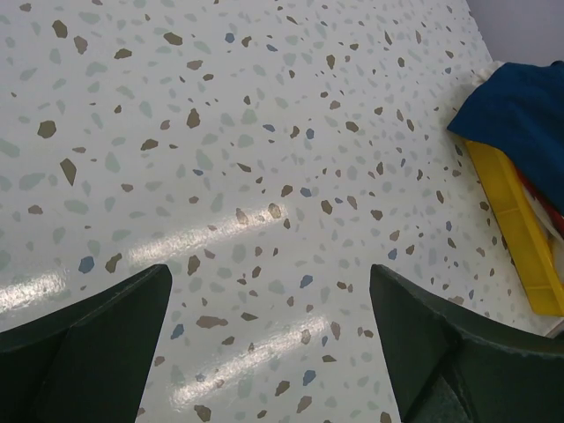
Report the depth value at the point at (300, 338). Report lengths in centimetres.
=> 37.7 cm.
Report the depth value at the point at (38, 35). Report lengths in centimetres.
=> 33.9 cm.
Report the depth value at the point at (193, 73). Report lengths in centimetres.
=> 39.8 cm.
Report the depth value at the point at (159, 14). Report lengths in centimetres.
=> 39.8 cm.
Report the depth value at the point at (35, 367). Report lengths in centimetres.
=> 6.8 cm.
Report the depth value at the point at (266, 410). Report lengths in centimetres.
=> 34.4 cm.
